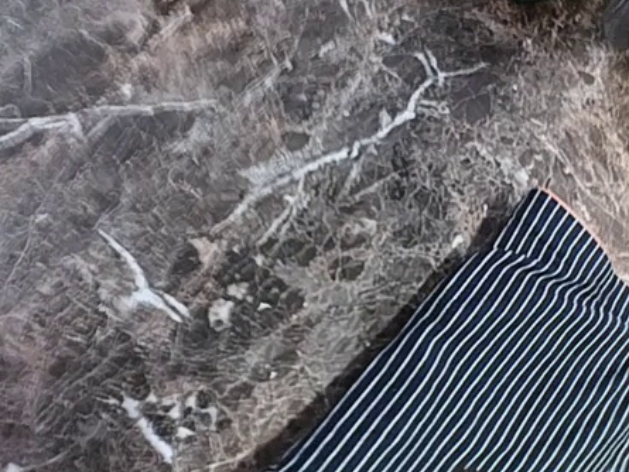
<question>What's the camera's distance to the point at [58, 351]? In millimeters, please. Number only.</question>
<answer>225</answer>
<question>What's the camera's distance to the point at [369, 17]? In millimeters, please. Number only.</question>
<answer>333</answer>
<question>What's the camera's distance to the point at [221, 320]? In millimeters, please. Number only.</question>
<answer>240</answer>
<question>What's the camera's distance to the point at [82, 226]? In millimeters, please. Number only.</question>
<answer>252</answer>
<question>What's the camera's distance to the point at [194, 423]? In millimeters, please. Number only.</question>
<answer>220</answer>
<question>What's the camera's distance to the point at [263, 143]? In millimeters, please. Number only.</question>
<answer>283</answer>
